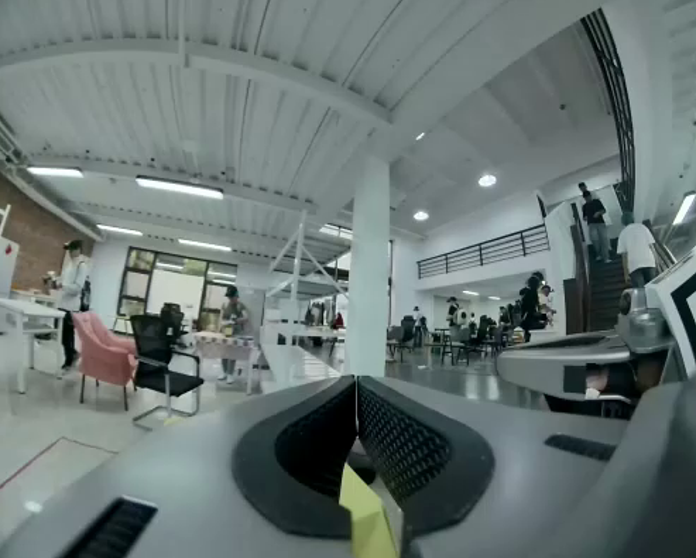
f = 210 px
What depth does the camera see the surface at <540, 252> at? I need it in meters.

4.667 meters

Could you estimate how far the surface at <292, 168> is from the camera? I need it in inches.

97.4 inches

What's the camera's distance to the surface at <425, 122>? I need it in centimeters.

140.0 centimeters

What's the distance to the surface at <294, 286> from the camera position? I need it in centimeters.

159.5 centimeters

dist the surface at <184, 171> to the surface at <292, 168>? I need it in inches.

63.7 inches

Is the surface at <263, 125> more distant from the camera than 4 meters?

no

